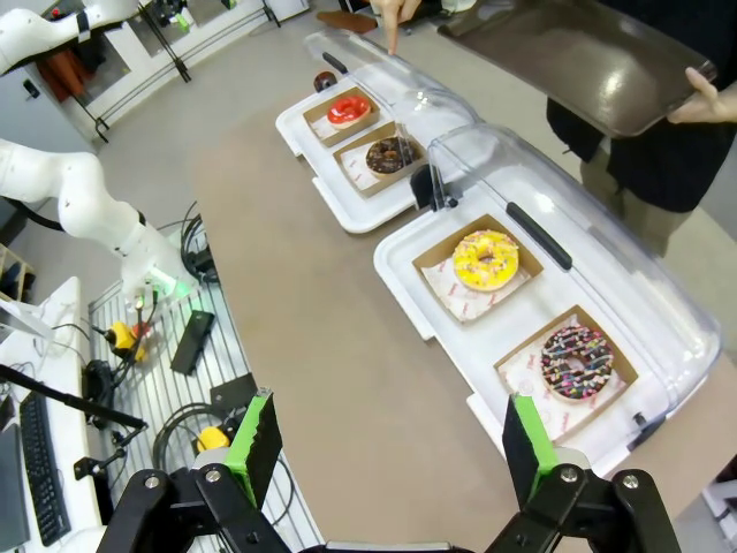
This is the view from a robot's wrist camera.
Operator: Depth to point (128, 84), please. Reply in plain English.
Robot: Point (128, 84) sits 10.6 feet from the camera.
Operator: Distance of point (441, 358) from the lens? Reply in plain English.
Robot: In this image, the depth of point (441, 358) is roughly 1.8 feet.
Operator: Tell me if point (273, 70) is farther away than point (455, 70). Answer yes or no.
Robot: yes
